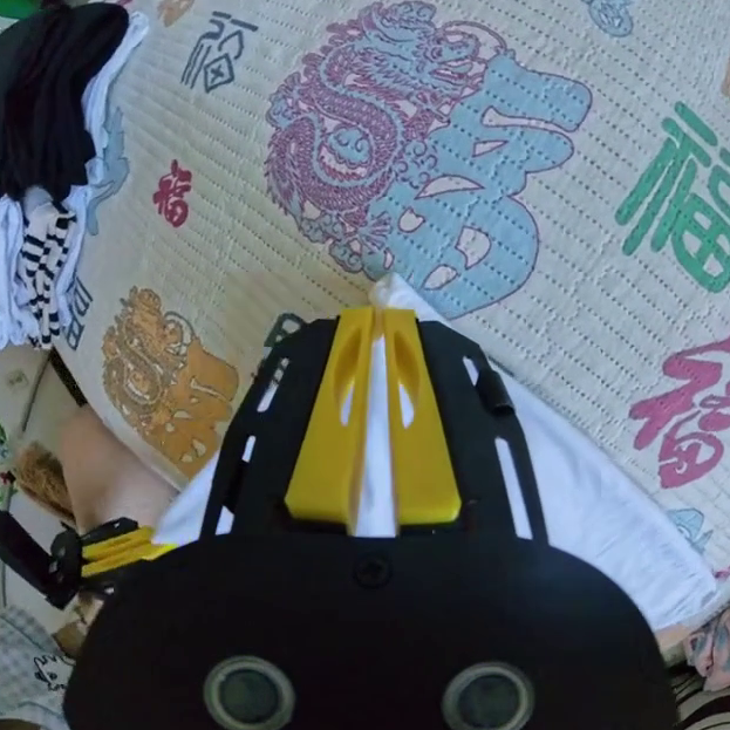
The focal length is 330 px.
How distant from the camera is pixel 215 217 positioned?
211mm

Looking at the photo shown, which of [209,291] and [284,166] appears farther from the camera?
[209,291]

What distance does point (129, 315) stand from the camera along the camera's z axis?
0.923 ft

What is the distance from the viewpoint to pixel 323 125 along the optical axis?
6.47 inches

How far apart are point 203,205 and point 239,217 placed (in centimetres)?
3.8

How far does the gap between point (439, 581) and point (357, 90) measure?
0.221 m

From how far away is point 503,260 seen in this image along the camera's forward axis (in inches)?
6.44

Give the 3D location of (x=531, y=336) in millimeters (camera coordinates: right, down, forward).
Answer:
(95, -14, 173)

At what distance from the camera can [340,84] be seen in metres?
0.151

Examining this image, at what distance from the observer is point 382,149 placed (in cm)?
16.0

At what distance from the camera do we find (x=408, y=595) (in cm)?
4.6

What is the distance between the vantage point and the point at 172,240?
0.232 meters

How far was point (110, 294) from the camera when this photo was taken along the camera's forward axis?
283 mm

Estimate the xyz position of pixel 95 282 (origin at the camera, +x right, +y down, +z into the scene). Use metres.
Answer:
(-0.300, -0.079, 0.286)

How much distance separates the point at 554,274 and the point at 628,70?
0.446 feet

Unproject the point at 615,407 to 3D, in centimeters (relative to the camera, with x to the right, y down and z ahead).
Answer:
(15.5, 3.1, 17.0)

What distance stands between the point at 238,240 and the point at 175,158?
3.82 inches

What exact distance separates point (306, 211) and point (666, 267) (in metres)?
0.221

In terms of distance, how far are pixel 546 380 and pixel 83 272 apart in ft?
1.507

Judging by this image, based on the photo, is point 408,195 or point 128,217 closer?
point 408,195

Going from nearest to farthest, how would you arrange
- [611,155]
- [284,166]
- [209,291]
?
[611,155], [284,166], [209,291]

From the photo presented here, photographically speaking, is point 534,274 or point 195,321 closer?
point 534,274

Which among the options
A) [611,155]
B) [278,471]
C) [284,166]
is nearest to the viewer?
[278,471]
